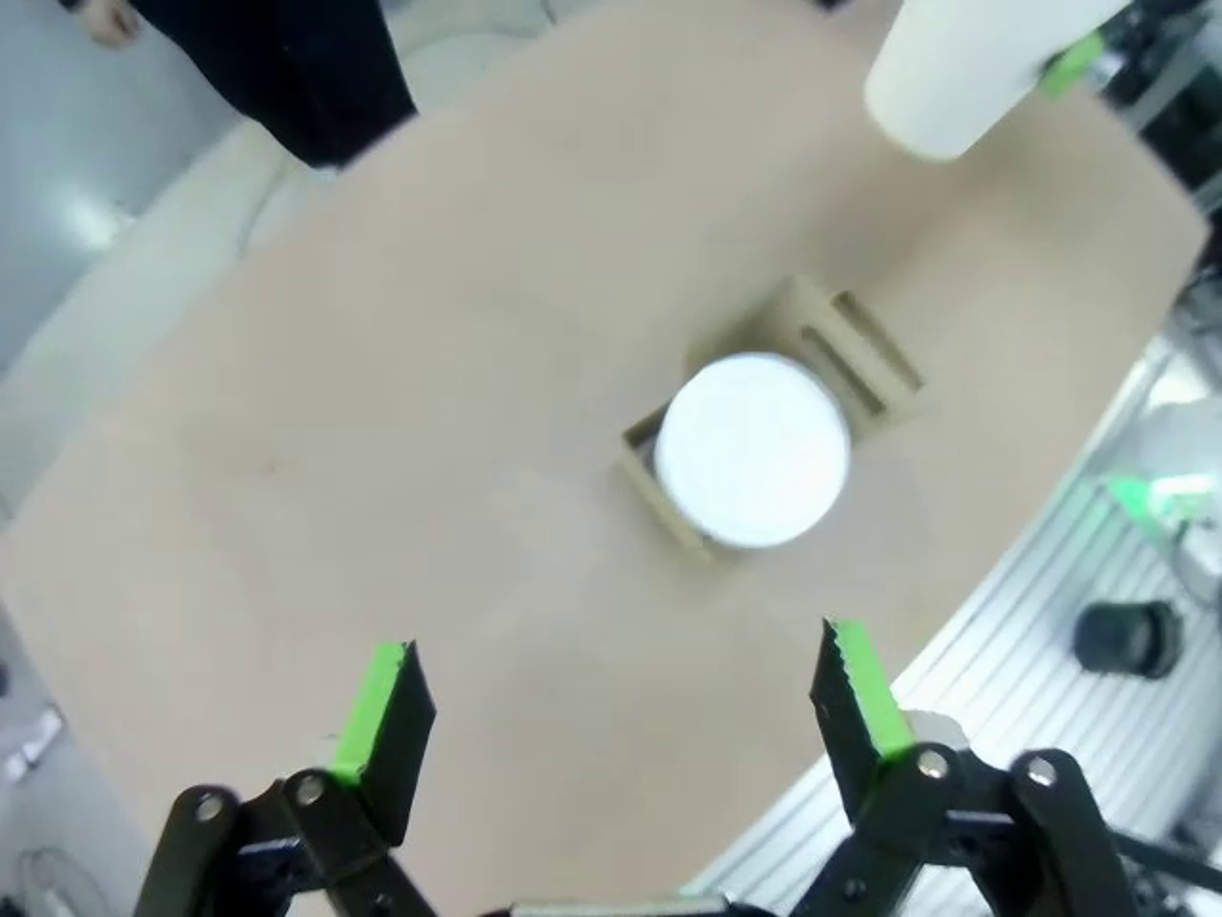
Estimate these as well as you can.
The white lid @ x=753, y=438 measures 8.8 cm across.
